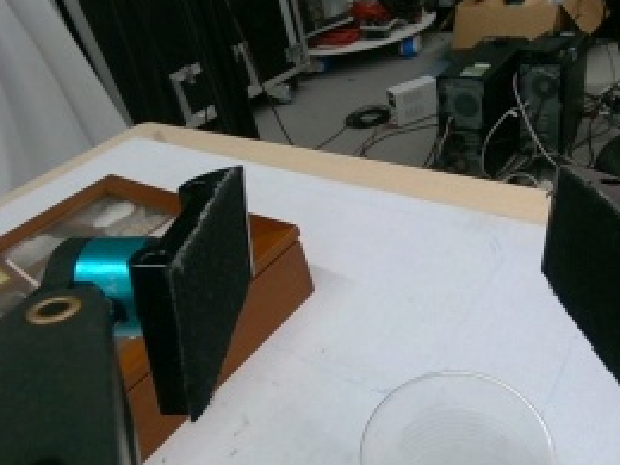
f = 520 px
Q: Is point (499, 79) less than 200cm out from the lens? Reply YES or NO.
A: YES
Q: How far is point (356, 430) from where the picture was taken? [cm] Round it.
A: 31cm
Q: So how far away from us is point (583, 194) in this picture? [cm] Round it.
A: 9cm
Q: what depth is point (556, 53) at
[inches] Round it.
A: 62in
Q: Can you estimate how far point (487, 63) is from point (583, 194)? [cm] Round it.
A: 170cm
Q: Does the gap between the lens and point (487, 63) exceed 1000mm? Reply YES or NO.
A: YES
